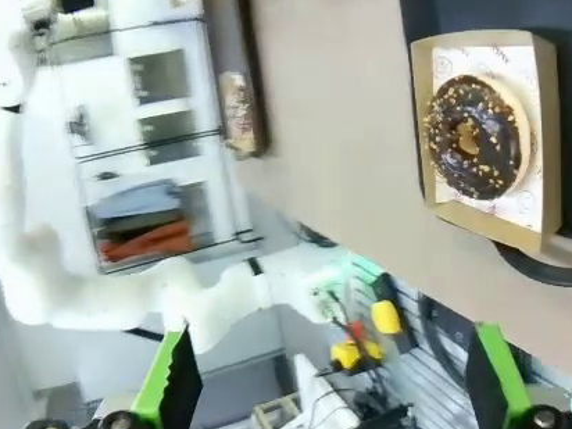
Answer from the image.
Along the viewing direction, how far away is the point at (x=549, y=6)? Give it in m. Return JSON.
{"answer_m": 0.274}
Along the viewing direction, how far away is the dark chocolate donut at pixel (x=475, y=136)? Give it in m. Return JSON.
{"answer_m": 0.329}
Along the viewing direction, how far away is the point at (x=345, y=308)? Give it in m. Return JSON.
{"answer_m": 1.051}
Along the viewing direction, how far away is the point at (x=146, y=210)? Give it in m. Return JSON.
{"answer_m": 4.256}
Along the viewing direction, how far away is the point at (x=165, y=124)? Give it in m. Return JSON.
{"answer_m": 4.226}
